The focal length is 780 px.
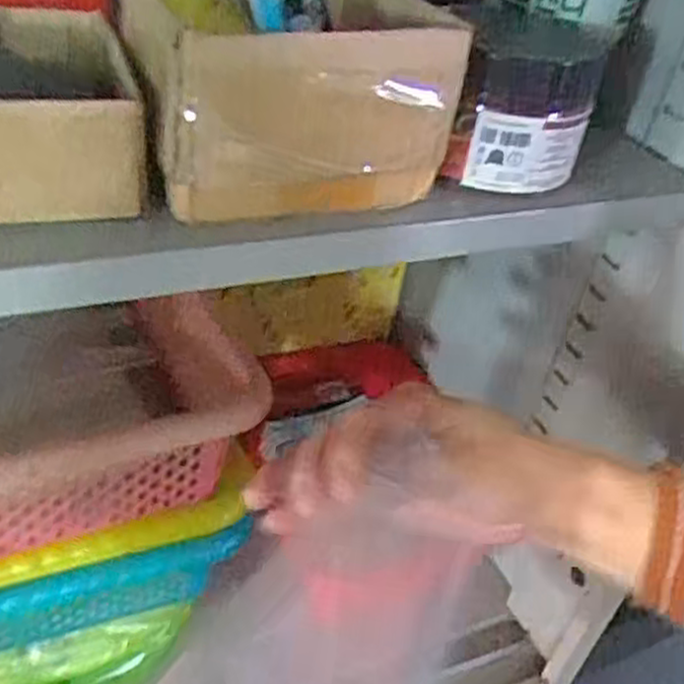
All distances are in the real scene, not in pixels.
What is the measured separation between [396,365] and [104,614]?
415mm

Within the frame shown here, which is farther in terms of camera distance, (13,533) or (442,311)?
(442,311)

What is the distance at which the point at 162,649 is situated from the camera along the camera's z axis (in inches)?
21.34

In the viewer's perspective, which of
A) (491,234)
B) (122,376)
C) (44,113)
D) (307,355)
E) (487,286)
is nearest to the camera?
(44,113)

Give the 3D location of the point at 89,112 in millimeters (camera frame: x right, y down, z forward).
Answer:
(-96, -87, 293)

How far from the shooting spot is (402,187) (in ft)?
1.189

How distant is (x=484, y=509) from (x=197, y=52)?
0.716ft

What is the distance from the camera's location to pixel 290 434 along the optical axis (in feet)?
2.331

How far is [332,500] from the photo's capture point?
0.291 meters

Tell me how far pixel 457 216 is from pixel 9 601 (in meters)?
0.323

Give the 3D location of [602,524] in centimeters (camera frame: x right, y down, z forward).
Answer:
(11.4, 8.0, 34.8)

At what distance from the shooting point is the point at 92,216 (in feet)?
1.051

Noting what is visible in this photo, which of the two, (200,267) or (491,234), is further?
(491,234)

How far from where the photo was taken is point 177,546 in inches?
18.11

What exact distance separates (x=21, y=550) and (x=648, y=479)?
31.6 cm

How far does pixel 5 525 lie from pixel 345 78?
0.902 feet

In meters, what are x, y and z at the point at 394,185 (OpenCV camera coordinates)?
(0.024, -0.071, 0.359)

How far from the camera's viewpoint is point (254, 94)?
30.6 cm

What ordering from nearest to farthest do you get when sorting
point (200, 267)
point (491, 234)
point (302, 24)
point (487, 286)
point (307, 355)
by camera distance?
point (200, 267) → point (302, 24) → point (491, 234) → point (487, 286) → point (307, 355)

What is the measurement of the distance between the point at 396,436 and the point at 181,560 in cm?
21.7

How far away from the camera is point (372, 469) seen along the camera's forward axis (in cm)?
29.7

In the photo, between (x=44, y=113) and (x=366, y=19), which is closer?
(x=44, y=113)

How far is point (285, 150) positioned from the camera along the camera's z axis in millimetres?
321
